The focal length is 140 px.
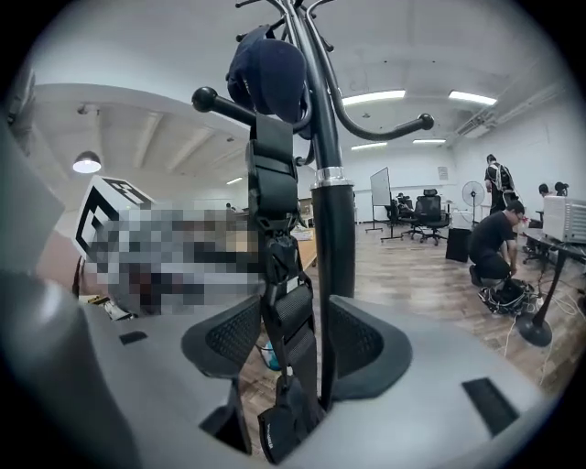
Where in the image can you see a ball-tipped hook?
(221, 103)

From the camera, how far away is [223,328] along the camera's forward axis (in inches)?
2.37

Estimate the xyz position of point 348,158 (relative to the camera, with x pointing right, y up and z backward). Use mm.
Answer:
(2246, 3011, -5123)

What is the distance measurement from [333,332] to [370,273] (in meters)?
2.040

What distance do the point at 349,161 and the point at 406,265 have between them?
4831mm

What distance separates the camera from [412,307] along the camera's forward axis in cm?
98.4

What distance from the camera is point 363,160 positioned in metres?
4.904

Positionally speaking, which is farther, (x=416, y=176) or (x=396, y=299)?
(x=416, y=176)

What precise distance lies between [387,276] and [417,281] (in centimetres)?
38.8

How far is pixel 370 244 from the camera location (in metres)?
3.001

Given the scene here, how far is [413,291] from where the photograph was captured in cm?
118.4

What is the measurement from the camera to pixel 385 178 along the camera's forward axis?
2.852 meters

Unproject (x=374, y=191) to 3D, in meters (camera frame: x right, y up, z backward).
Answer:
(2.304, 1.135, -3.538)

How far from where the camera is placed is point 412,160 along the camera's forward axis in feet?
13.179

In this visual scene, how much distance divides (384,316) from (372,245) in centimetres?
326.9

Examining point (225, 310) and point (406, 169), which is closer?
point (225, 310)

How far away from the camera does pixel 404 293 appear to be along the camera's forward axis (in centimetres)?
120.4

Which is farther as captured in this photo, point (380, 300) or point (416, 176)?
point (416, 176)

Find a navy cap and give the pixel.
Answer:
[270,69]

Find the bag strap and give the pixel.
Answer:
(279, 267)

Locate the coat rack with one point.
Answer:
(334, 239)
